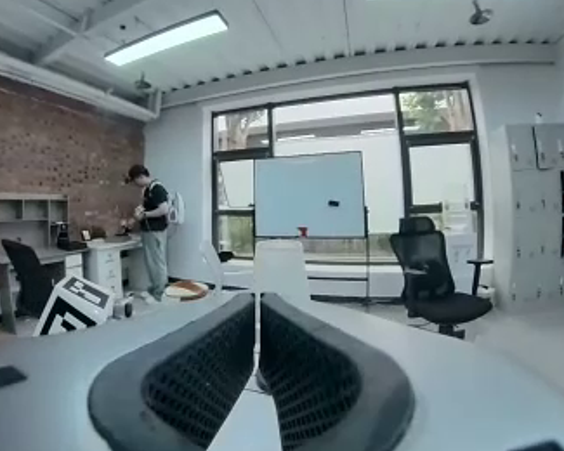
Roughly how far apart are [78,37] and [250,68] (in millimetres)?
2020

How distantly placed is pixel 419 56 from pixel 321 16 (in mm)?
1347

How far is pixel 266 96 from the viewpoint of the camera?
323.9cm

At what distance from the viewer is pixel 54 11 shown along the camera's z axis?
1.268 m

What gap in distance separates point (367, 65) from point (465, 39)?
1203 mm

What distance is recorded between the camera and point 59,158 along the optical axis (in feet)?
7.819

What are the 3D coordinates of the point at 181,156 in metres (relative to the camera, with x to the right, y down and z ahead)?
(-1.490, -0.983, 3.593)

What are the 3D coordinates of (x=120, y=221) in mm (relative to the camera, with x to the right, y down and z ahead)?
(-2310, 16, 3399)

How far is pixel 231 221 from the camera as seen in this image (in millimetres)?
3871

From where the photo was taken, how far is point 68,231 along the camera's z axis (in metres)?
2.519

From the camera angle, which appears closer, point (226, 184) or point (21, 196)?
point (21, 196)

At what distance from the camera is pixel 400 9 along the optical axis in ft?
5.803

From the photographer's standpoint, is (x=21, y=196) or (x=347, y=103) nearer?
(x=21, y=196)

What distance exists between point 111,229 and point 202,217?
1301 mm

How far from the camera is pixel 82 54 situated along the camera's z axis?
195.8cm

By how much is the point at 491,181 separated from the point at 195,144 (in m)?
3.806

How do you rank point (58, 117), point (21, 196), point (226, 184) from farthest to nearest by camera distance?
point (226, 184), point (58, 117), point (21, 196)

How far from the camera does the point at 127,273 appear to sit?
10.757ft

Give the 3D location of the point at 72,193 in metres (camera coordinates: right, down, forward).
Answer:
(-2.543, -0.282, 2.609)

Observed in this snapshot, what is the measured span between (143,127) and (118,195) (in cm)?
119.9

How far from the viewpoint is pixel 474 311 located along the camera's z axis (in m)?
1.608

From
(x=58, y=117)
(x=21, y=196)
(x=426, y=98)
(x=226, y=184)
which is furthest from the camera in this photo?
(x=226, y=184)

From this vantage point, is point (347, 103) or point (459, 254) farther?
point (347, 103)
